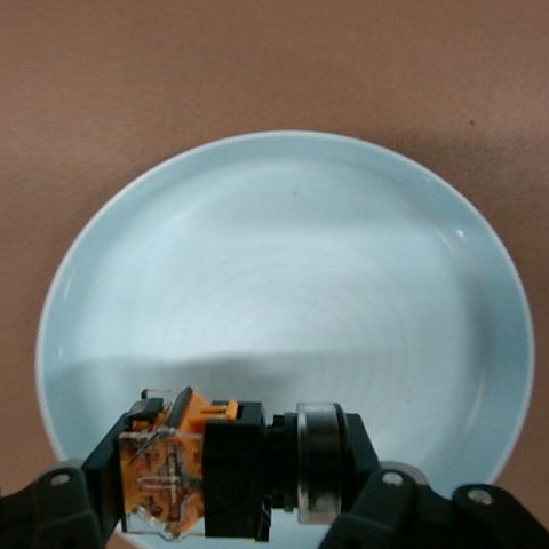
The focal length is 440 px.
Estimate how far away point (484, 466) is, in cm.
17.8
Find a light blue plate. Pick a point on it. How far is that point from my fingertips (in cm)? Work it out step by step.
Where the fingertips would meet: at (240, 446), depth ≈ 16.4 cm
Light blue plate: at (283, 269), depth ≈ 17.0 cm
Forward = object depth - fingertip depth = 17.0 - 16.4 = 0.6 cm
Right of the fingertips ≈ 1.6 cm
Down from the fingertips ≈ -6.6 cm
Total distance = sqrt(forward^2 + right^2 + down^2) = sqrt(0.6^2 + 1.6^2 + (-6.6)^2) = 6.8 cm
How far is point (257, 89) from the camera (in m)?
0.160
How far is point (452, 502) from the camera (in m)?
0.107
